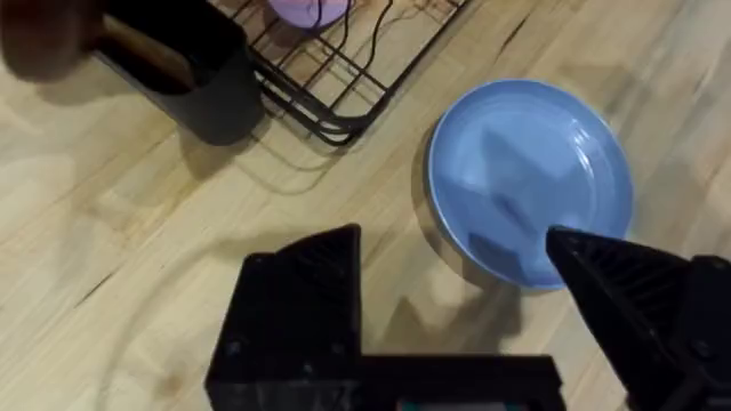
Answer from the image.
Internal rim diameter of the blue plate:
16 centimeters
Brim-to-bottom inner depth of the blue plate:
2 centimeters
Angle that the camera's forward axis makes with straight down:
18 deg
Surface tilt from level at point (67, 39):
72 deg
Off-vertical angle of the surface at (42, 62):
18 deg
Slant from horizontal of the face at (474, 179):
3 deg
